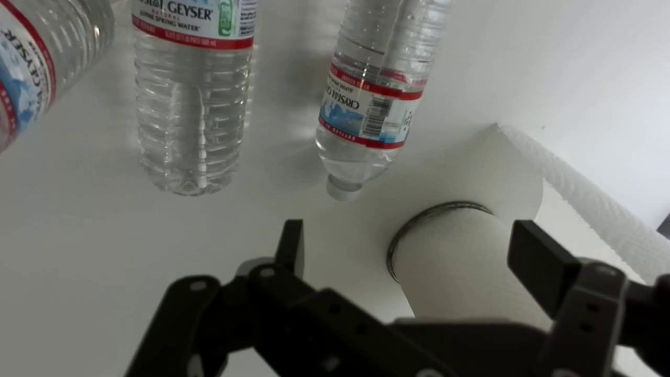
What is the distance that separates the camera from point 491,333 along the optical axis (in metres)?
0.09

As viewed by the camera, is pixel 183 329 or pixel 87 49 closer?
pixel 183 329

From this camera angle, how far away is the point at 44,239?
0.31 m

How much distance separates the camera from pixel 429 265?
1.144ft

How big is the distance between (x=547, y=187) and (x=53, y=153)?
0.43 metres

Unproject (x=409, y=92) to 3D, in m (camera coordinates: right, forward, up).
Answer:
(0.044, 0.235, 0.061)

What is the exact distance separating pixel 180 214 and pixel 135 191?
0.131 ft

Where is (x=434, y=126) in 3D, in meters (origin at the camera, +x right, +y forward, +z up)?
(0.083, 0.328, 0.055)

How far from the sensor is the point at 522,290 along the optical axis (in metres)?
0.29

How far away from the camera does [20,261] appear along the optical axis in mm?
320

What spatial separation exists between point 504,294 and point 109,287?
1.133ft

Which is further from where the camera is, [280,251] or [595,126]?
[595,126]

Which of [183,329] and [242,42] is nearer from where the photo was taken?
[183,329]

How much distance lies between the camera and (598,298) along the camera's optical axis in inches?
3.77

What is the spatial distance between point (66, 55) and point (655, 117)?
46.7cm

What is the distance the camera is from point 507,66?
0.31 meters

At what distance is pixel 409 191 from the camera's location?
364 millimetres
